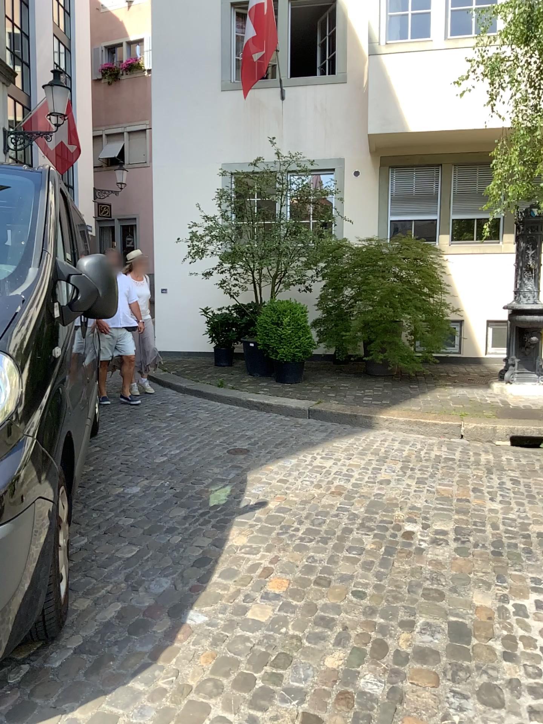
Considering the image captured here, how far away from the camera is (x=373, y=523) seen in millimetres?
3396

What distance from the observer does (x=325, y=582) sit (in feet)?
8.89

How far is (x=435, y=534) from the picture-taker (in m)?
3.26

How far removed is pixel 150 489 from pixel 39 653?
173 centimetres

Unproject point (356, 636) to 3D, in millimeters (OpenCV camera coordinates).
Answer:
(320, 1055, 2297)

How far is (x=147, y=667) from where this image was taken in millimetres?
2092

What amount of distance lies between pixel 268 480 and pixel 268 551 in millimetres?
1144

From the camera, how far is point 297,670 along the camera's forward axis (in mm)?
2084

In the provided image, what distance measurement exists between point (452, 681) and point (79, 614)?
1442mm

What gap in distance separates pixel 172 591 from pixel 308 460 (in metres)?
2.22

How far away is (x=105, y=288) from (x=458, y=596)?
2030 millimetres

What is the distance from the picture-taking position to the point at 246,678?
2031mm

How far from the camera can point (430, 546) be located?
3.11 meters

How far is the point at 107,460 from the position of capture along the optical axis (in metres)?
4.45

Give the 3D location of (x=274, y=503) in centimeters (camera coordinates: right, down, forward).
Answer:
(1, 88, 370)

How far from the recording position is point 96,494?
3.75 metres

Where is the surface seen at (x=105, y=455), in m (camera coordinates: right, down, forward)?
(-1.28, 0.73, 4.59)
